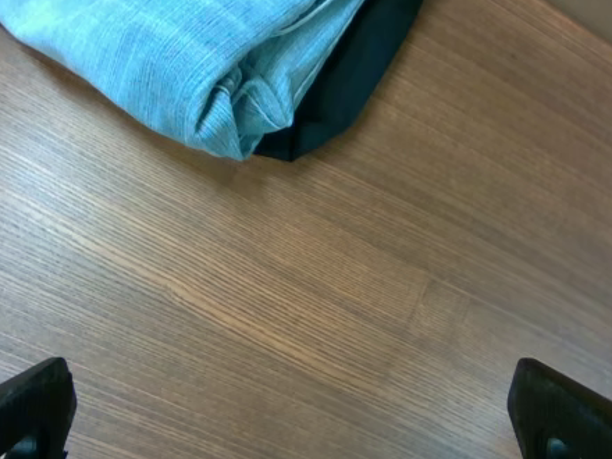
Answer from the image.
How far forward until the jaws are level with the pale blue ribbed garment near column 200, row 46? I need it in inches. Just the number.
6.5
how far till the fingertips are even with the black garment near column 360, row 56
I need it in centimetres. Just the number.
25.9
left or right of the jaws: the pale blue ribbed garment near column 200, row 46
left
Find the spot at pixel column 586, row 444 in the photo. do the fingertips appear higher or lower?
higher
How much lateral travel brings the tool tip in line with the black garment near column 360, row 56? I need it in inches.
right: 1.8
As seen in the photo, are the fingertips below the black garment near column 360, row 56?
yes
